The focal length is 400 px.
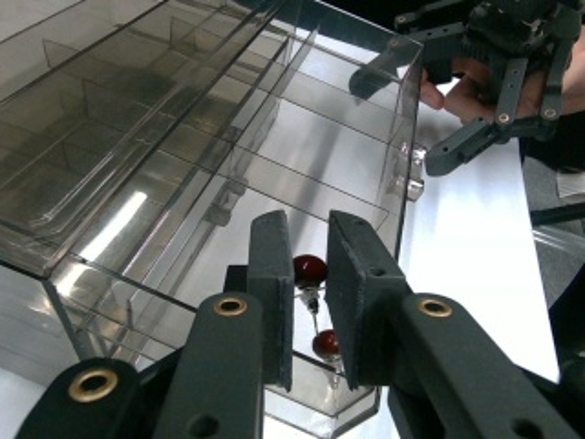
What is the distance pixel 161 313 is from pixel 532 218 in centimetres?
128.9

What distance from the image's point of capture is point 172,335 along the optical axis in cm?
10.4

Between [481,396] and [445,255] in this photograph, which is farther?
[445,255]

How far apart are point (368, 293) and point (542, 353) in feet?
0.68

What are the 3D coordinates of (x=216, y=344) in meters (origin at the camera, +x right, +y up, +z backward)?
(-0.012, -0.019, -0.060)

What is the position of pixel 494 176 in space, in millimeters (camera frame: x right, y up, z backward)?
(163, 35, -329)

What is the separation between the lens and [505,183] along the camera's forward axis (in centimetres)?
32.6

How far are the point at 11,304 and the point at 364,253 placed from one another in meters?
0.09

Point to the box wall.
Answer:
[159,227]

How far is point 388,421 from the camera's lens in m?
0.18

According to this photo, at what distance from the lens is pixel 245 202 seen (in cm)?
24.8

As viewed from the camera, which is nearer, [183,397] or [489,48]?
[183,397]

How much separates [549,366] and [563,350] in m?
0.29

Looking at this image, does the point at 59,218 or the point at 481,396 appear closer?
the point at 481,396

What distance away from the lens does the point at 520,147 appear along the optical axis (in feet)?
1.26

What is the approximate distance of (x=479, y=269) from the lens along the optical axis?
0.26 metres

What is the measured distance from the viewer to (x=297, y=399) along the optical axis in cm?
10.7

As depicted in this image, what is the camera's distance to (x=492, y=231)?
28.4cm
